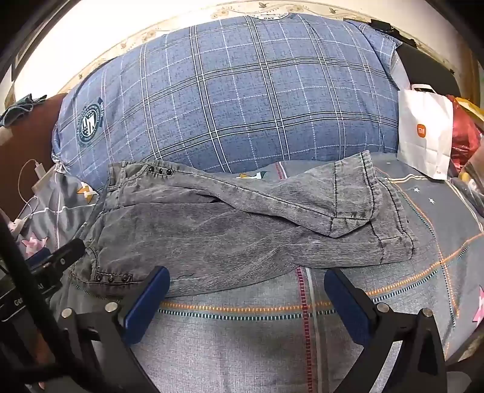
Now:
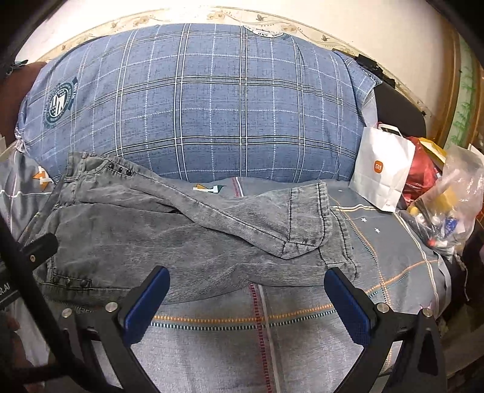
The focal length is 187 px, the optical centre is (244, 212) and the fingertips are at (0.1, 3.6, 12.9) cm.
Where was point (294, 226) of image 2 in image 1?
[340, 199]
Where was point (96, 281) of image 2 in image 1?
[136, 275]
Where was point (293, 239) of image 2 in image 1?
[340, 213]
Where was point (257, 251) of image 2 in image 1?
[303, 230]
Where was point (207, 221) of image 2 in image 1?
[247, 205]
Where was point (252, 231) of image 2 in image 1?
[295, 209]
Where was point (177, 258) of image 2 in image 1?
[218, 246]
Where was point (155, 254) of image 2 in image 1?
[196, 244]
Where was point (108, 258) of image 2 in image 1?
[150, 252]
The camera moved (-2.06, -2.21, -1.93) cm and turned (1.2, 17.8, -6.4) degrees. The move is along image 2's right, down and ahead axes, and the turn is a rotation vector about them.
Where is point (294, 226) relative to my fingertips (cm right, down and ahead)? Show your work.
Match in image 1: (340, 199)
Lens distortion: too large to triangulate
Depth by eye ≈ 27.0 cm
Right of the camera ≈ 7.4 cm
Down from the camera ≈ 2.1 cm
Offset = (right, down, depth) - fingertips = (7.4, 2.1, 27.0) - (0.1, 3.6, 12.9) = (7.3, -1.5, 14.1) cm
Between the fingers? no
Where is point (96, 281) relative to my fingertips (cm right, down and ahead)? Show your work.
Match in image 1: (136, 275)
Lens distortion: too large to triangulate
Depth by eye ≈ 18.3 cm
Right of the camera ≈ -20.6 cm
Down from the camera ≈ 9.6 cm
Offset = (right, down, depth) - fingertips = (-20.6, 9.6, 18.3) - (0.1, 3.6, 12.9) = (-20.7, 6.0, 5.4) cm
Between the fingers? no
